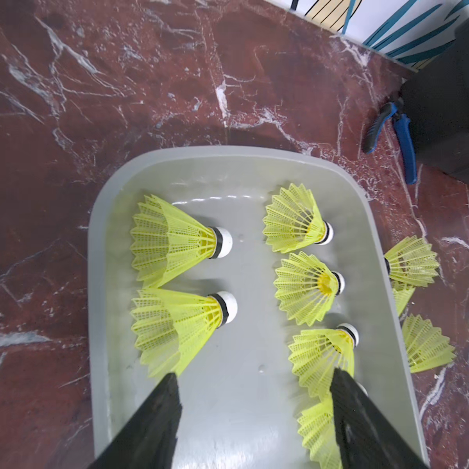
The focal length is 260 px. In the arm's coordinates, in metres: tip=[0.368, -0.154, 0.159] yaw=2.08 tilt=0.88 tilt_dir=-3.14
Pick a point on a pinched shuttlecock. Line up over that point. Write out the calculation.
Pinched shuttlecock: pixel (296, 227)
Where the gripper would land: (185, 351)
Offset right in the image: about 0.105 m
Offset up in the image: about 0.097 m
Image right, in the arm's axes = (cos(yaw), sin(yaw)) = (cos(2.08), sin(2.08)) = (-0.487, 0.873)
Image up, in the arm's axes = (-sin(yaw), cos(yaw)) = (-0.873, -0.487)
Move = offset right * image right + offset up * image up = 0.105 * (-0.487, 0.873) + 0.097 * (-0.873, -0.487) = (-0.136, 0.044) m
New position = tip + move = (0.368, -0.154) + (-0.136, 0.044) = (0.232, -0.110) m
Distance to move = sqrt((-0.136)^2 + 0.044^2) = 0.143 m
Lined up before the move (within 0.02 m)? 0.143 >= 0.02, so no
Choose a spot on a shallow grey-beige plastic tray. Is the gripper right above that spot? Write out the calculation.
Shallow grey-beige plastic tray: pixel (244, 399)
Where the gripper would land: (185, 351)
Offset right in the image: about 0.071 m
Offset up in the image: about -0.048 m
Image right, in the arm's axes = (cos(yaw), sin(yaw)) = (cos(2.08), sin(2.08)) = (-0.487, 0.873)
Image up, in the arm's axes = (-sin(yaw), cos(yaw)) = (-0.873, -0.487)
Move = offset right * image right + offset up * image up = 0.071 * (-0.487, 0.873) + (-0.048) * (-0.873, -0.487) = (0.007, 0.085) m
New position = tip + move = (0.368, -0.154) + (0.007, 0.085) = (0.375, -0.069) m
Distance to move = sqrt(0.007^2 + 0.085^2) = 0.085 m
Lined up (within 0.02 m)? 0.085 >= 0.02, so no
